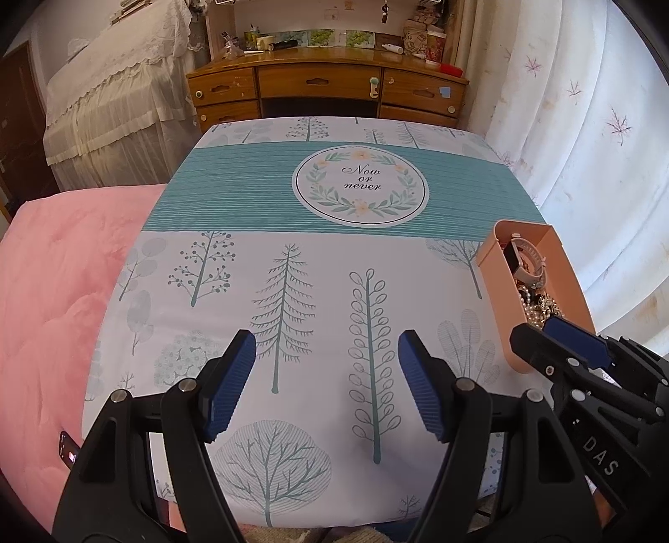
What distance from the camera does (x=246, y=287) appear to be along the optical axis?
0.850 ft

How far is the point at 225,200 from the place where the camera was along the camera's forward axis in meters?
0.341

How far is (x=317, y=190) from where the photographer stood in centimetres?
35.1

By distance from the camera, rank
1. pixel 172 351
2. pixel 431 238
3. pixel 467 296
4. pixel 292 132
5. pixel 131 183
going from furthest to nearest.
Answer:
pixel 131 183, pixel 292 132, pixel 431 238, pixel 467 296, pixel 172 351

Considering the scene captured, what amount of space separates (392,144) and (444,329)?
0.354 meters

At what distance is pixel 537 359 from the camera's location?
9.3cm

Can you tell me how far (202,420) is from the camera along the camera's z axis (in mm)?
62

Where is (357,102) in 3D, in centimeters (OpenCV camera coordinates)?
(11.8, -64.1, 88.0)

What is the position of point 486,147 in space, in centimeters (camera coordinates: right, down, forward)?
(36.8, -26.7, 47.0)

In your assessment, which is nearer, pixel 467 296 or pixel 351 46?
pixel 467 296

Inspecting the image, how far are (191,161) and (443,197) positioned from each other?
44.7cm

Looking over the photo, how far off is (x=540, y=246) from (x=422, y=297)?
224mm

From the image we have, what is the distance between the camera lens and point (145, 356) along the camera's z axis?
207 mm

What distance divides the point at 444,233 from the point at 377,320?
0.153 meters

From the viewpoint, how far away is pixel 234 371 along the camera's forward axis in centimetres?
8.8

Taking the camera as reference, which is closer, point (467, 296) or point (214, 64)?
point (467, 296)

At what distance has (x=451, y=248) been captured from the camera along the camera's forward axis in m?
0.290
